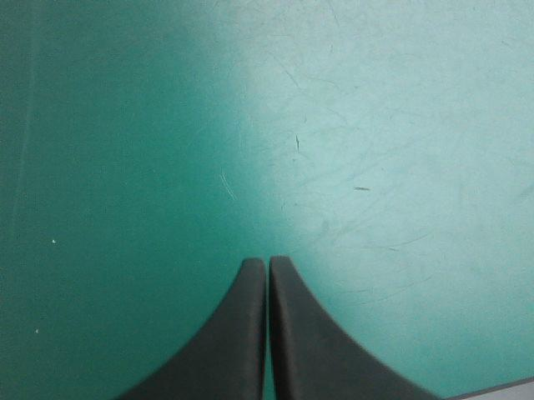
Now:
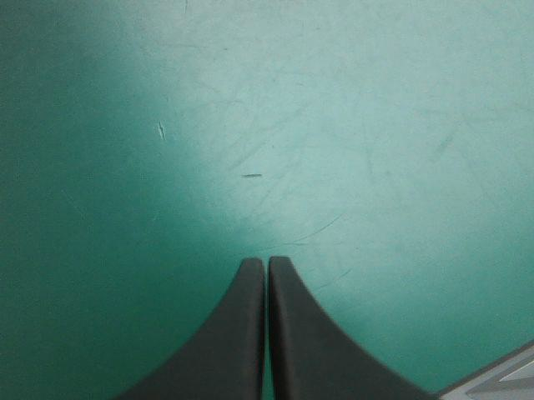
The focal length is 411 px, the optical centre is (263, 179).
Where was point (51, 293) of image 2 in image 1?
[202, 248]
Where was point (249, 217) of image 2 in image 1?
[355, 220]
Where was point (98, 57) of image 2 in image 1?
[259, 80]
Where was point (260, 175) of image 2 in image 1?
[368, 189]
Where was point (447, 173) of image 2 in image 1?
[526, 215]
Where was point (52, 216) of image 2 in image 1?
[210, 193]
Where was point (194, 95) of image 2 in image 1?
[326, 119]
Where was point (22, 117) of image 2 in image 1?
[199, 117]
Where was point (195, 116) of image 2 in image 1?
[325, 135]
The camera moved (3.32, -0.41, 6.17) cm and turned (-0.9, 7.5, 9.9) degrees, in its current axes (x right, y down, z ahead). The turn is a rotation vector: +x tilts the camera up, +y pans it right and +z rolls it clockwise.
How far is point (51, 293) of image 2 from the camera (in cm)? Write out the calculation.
Same point in image 1: (202, 248)
Lens distortion: small
With the camera's turn undone = (202, 248) rotated by (0.9, -7.5, -9.9) degrees = (159, 258)
Shift in x = 159 - 51 = 108 px
Pixels from centre = 159 - 263 = -104 px
Depth = (focal length × move right - pixels from centre × move ahead) / shift = (411 × 3.32 - (-104) × 6.17) / 108 = (1364.52 - (-641.68)) / 108 = 2006.2 / 108 = 18.6 cm
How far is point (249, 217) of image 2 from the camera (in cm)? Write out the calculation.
Same point in image 1: (355, 220)
Lens distortion: small
With the camera's turn undone = (355, 220) rotated by (0.9, -7.5, -9.9) degrees = (305, 201)
Shift in x = 305 - 249 = 56 px
Pixels from centre = 305 - 263 = 42 px
Depth = (focal length × move right - pixels from centre × move ahead) / shift = (411 × 3.32 - 42 × 6.17) / 56 = (1364.52 - 259.14) / 56 = 1105.38 / 56 = 19.7 cm
